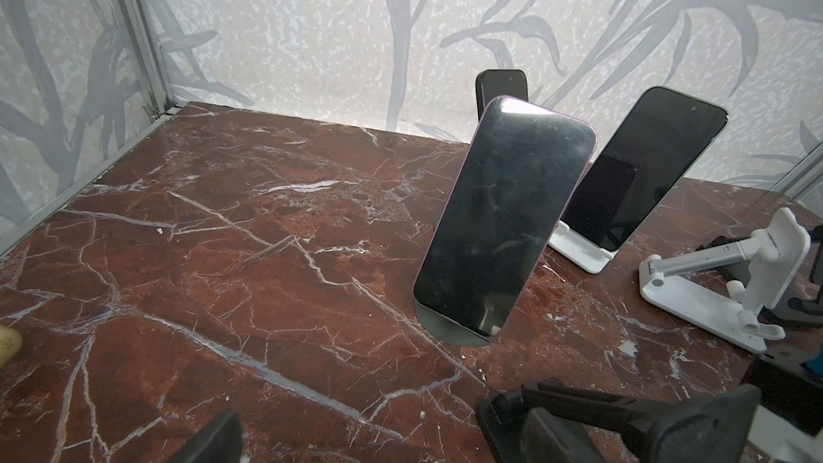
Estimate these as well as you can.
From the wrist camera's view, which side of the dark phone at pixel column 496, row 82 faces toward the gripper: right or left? Left
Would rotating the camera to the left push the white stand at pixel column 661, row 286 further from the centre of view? Yes
